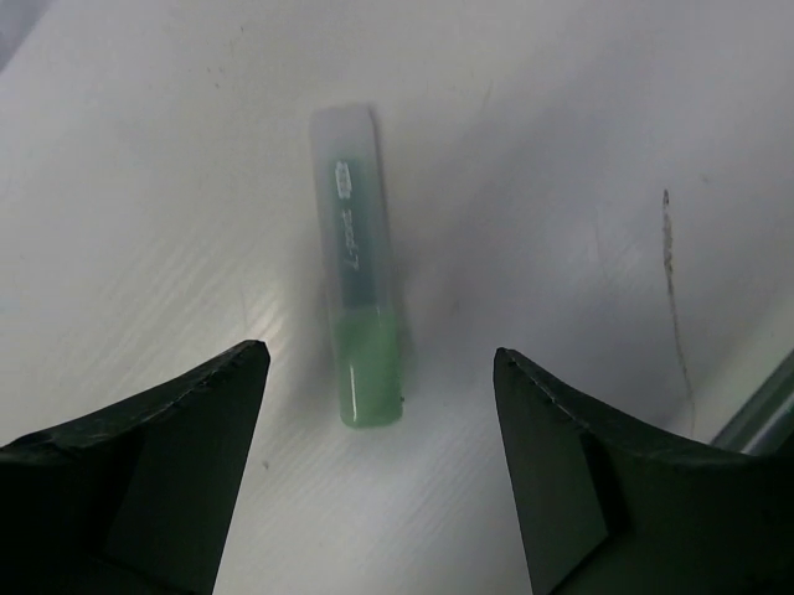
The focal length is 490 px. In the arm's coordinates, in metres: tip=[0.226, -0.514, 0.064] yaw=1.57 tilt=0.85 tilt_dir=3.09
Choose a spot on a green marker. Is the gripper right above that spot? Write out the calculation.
Green marker: pixel (365, 325)
Where the gripper would land: (376, 344)
Gap right in the picture ≈ -0.004 m
Gap up in the picture ≈ 0.007 m
Picture right, in the arm's axes = (cos(yaw), sin(yaw)) = (cos(1.57), sin(1.57)) = (0.001, 1.000)
Picture up, in the arm's axes = (-sin(yaw), cos(yaw)) = (-1.000, 0.001)
Move = gap right × picture right + gap up × picture up = -0.004 × (0.001, 1.000) + 0.007 × (-1.000, 0.001) = (-0.007, -0.004) m
Goal = tip + move = (0.226, -0.514) + (-0.007, -0.004) = (0.219, -0.518) m
Distance to move = √((-0.007)² + (-0.004)²) = 0.008 m
Lined up (within 0.02 m)? 0.008 < 0.02, so yes
